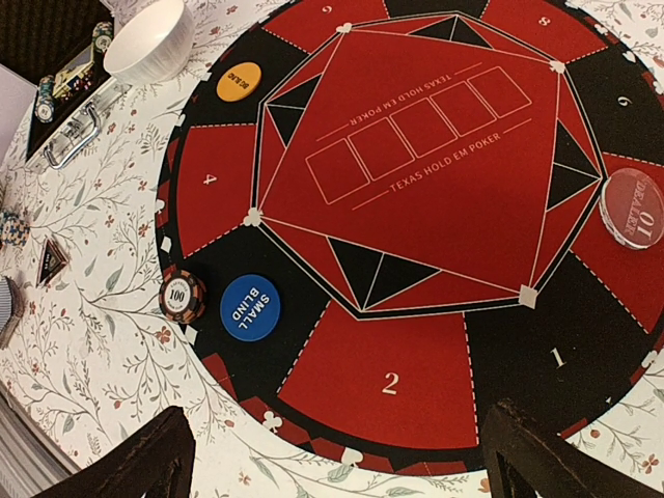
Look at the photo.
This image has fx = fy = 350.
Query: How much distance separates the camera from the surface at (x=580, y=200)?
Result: Somewhere near 208 mm.
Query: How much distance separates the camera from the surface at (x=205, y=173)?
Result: Somewhere near 294 mm.
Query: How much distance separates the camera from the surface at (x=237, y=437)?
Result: Somewhere near 229 mm.
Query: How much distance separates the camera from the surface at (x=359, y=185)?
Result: Somewhere near 253 mm.
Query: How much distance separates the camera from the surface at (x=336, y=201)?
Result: Somewhere near 254 mm.
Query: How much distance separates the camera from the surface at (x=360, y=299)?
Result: Somewhere near 232 mm.
